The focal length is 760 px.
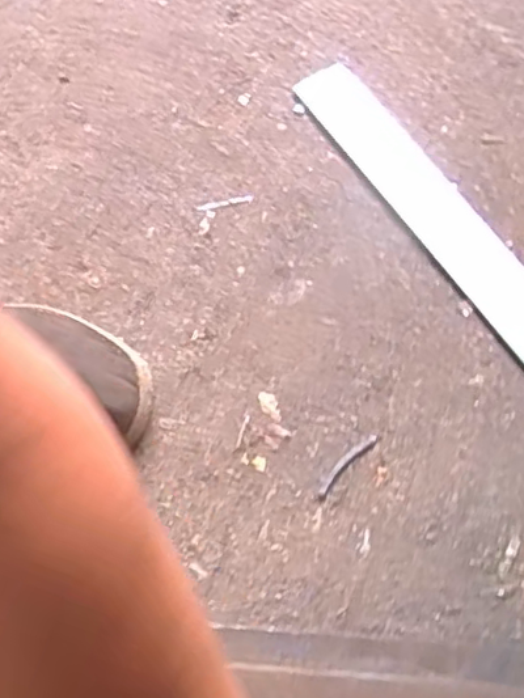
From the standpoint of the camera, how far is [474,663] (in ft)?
1.324

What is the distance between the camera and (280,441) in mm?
525

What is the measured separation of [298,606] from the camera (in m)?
0.480

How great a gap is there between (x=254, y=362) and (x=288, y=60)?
30.2cm

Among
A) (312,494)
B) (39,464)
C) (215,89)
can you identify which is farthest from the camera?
(215,89)

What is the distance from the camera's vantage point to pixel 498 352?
1.799 ft

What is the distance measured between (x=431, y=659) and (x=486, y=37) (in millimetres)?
544

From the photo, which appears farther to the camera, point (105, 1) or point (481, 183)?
point (105, 1)

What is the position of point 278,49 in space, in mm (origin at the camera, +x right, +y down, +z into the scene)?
(15, -275, 686)

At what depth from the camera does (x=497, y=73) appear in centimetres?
67.1

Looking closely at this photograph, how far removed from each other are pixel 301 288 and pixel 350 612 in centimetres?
23.3

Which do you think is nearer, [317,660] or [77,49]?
[317,660]

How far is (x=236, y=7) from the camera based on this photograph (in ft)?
2.338

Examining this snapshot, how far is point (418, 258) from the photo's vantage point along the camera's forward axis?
0.588 metres

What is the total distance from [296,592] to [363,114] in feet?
1.298

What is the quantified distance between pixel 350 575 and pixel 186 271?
25.4 cm

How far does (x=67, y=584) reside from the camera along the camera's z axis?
0.190 m

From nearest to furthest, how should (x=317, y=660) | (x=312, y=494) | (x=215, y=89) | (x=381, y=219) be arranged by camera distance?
(x=317, y=660), (x=312, y=494), (x=381, y=219), (x=215, y=89)

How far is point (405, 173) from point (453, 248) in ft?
0.255

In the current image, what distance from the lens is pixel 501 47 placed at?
26.89 inches

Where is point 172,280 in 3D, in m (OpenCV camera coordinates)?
(-0.069, -0.053, 0.584)

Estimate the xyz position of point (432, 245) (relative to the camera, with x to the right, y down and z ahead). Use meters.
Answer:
(0.134, -0.081, 0.593)

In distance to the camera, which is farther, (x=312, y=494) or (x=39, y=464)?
(x=312, y=494)
